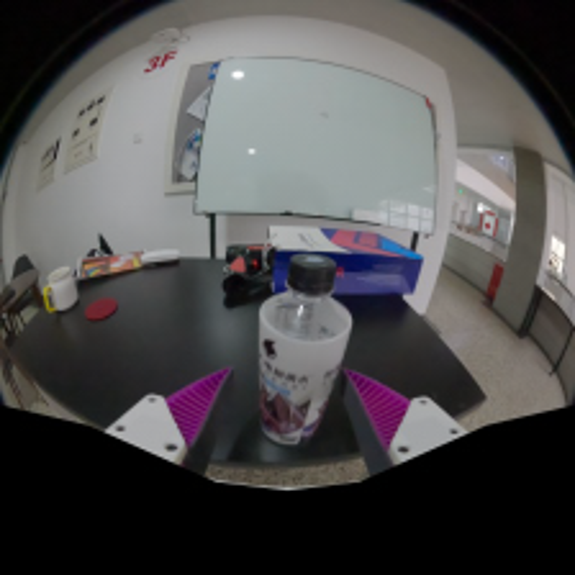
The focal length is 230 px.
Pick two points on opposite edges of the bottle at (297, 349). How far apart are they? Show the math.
Actual span ≈ 5.6 cm
Opposite edges: (260, 349), (342, 349)
Apparent span = 342 − 260 = 82 px
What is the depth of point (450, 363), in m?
0.314
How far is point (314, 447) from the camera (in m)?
0.193
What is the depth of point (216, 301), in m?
0.458
